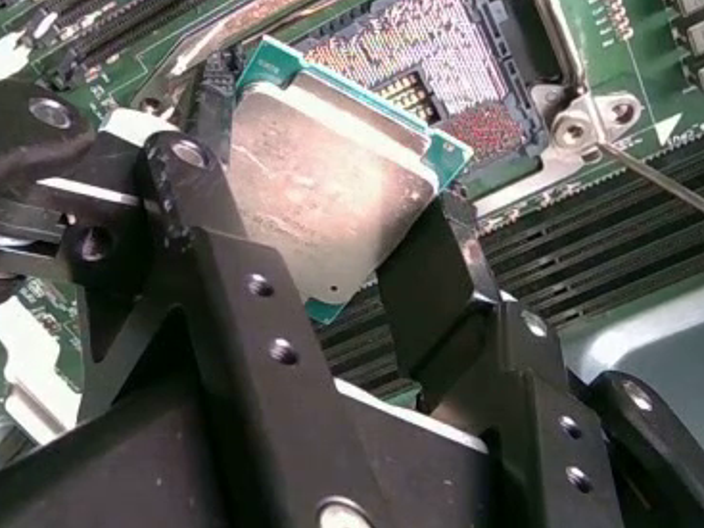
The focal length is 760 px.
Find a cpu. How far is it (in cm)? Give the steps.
Pixel: (323, 160)
Endpoints: (230, 142), (399, 237)
Size in the image = √((399 - 230)² + (237 - 142)²) = 194 px
True size ≈ 3.7 cm
Depth = focal length · true size / size in the image = 760 · 3.7 / 194 = 14.5 cm
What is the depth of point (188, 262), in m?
0.09
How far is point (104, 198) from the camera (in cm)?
10.9
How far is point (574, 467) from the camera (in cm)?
8.9
